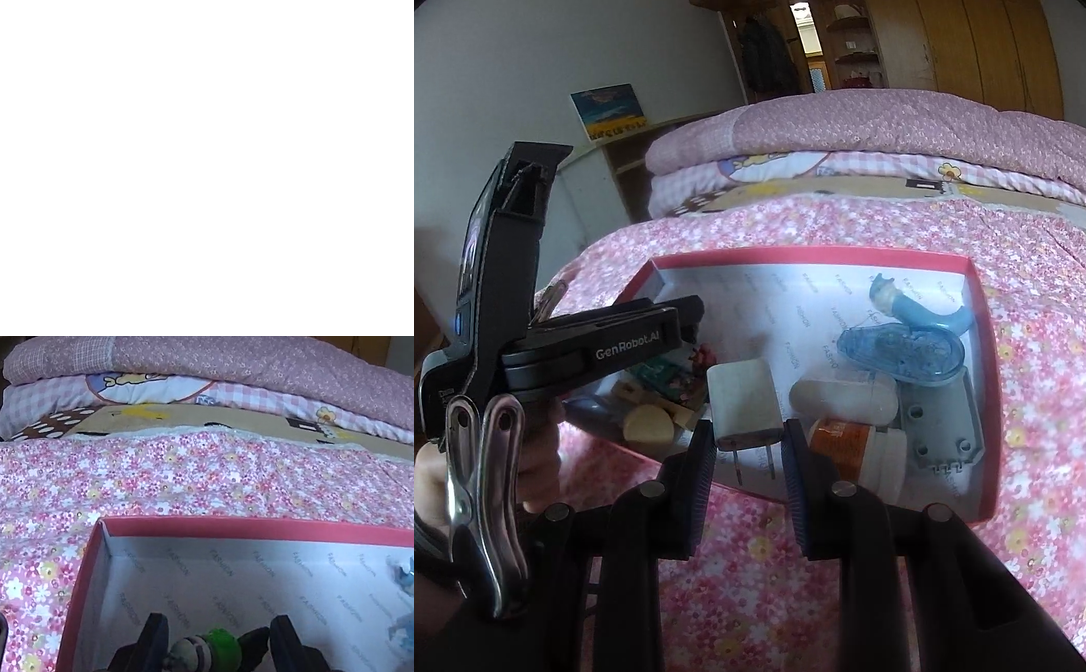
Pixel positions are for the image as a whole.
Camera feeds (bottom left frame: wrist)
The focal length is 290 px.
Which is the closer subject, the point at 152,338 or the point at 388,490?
the point at 388,490

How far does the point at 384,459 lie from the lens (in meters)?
0.449

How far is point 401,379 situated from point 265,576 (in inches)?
31.68

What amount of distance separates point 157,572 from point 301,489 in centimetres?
20.2

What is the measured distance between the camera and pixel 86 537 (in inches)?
7.38

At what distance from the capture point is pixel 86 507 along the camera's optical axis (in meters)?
0.238

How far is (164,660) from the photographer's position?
0.099 metres

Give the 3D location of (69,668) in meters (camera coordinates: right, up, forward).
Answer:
(-0.061, -0.069, 0.101)

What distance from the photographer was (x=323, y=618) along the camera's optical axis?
0.153 metres

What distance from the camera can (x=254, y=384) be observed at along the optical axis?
1.930 ft

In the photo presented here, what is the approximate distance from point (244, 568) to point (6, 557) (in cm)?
16.2

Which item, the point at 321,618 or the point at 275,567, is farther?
the point at 275,567

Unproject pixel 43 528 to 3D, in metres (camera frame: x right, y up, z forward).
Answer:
(-0.131, -0.015, 0.208)

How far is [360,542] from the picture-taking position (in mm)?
180

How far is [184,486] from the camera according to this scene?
286 mm

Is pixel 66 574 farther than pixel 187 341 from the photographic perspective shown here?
No

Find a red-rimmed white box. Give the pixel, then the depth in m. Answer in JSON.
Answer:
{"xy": [276, 529], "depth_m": 0.171}

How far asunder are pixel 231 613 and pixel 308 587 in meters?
0.054
